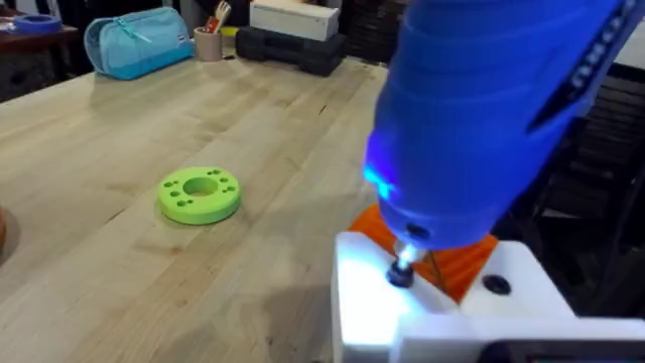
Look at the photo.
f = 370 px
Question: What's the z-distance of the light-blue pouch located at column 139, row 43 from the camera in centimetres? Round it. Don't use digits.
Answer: Seventy-two centimetres.

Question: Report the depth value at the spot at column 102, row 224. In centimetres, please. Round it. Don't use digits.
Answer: Forty centimetres.

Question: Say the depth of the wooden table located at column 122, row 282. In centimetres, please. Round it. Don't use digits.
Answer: Thirty-four centimetres.

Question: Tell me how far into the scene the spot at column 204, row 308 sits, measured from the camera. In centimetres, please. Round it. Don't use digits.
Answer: Thirty-three centimetres.

